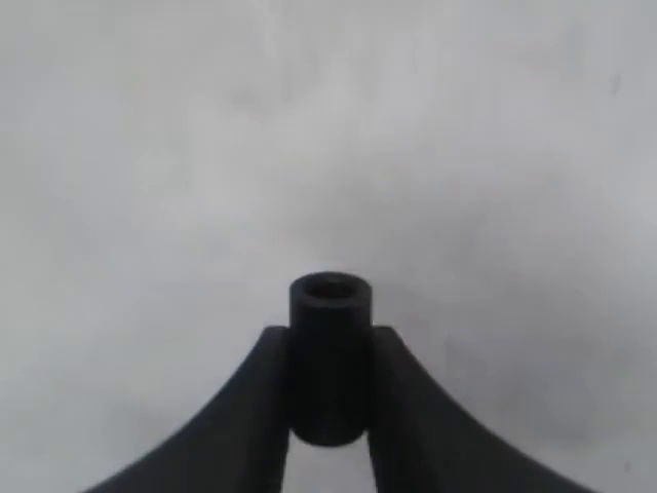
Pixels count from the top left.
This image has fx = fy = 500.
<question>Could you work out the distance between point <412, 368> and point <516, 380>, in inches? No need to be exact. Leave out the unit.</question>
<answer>3</answer>
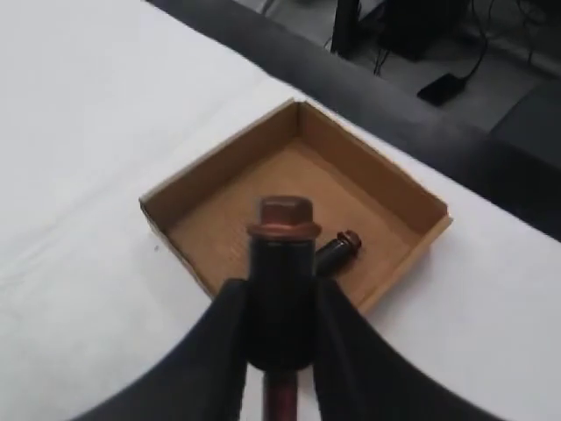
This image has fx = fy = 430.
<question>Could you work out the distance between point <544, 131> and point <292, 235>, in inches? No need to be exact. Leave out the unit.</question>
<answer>34</answer>
